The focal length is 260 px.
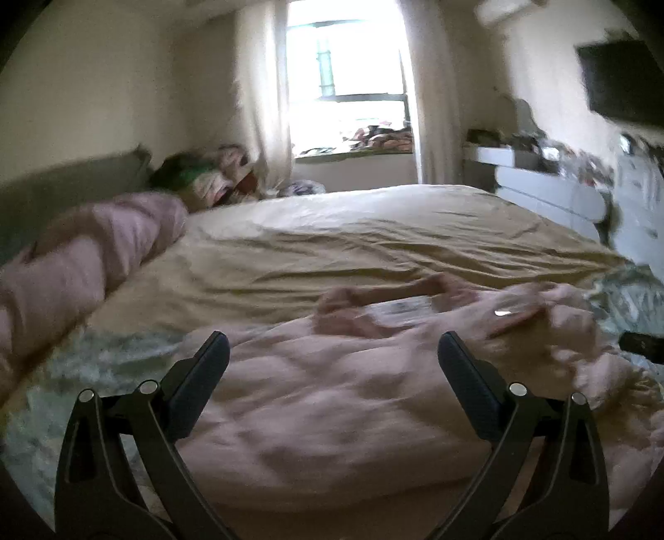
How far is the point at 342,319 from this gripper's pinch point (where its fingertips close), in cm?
18.5

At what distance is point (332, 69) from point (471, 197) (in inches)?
104.61

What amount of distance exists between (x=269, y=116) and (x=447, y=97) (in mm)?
1750

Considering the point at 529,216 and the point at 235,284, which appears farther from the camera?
the point at 529,216

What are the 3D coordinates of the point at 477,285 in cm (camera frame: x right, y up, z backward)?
(25.3, -3.6, -39.4)

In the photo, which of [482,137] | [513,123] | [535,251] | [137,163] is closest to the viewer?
[535,251]

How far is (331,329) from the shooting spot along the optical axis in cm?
30.2

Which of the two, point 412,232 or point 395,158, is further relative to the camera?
point 395,158

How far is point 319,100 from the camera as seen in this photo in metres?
2.663

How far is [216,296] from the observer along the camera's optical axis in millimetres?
484

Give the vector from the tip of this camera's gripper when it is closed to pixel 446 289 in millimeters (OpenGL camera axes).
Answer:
(166, -1, -211)

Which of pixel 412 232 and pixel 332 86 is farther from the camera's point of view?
pixel 332 86

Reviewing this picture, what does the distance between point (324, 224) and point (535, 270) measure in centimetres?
63.9

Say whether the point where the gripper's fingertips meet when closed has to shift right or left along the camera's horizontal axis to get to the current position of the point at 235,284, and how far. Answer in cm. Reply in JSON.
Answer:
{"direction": "left", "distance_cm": 20.7}

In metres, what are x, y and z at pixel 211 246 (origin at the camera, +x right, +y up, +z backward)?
(-0.406, 0.060, -0.795)

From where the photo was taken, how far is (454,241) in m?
0.576

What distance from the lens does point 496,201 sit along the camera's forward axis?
91.3 centimetres

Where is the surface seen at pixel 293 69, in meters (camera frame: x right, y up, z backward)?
(-0.480, 2.418, -2.472)

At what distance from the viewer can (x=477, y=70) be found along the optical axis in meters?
1.823

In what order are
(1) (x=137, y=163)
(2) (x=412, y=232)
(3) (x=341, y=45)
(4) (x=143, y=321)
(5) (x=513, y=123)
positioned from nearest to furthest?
1. (4) (x=143, y=321)
2. (2) (x=412, y=232)
3. (1) (x=137, y=163)
4. (5) (x=513, y=123)
5. (3) (x=341, y=45)

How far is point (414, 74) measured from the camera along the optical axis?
185.9 centimetres

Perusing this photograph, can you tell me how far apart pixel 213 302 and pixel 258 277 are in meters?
0.117

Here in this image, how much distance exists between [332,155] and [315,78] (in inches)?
48.92

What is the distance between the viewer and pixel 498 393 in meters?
0.062

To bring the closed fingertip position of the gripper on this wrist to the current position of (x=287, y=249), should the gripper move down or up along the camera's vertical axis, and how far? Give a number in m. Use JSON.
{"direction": "up", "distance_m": 0.076}

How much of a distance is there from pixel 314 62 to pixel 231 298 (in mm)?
3246

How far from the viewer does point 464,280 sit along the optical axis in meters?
0.421
